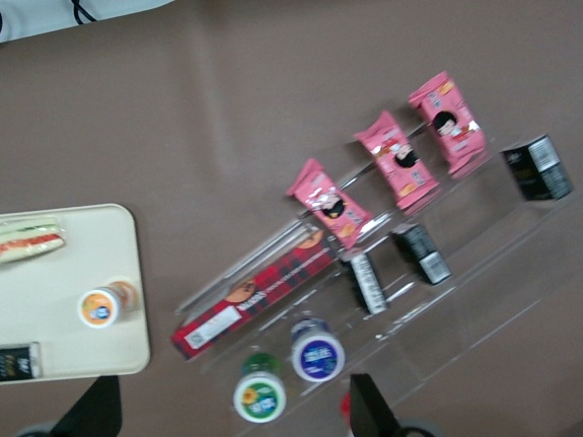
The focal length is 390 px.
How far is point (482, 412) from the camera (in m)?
0.61
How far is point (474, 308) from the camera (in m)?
0.60
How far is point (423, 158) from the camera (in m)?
0.58
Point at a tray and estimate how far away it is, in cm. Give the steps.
Location: (56, 304)
Edge pixels: (29, 212), (43, 381)
Size in the image = √((43 − 29)² + (381 − 212)²) = 170 px
Physical size ≈ 26.8 cm
Depth = focal length × physical size ÷ size in the image = 390 × 26.8 ÷ 170 = 61.5 cm
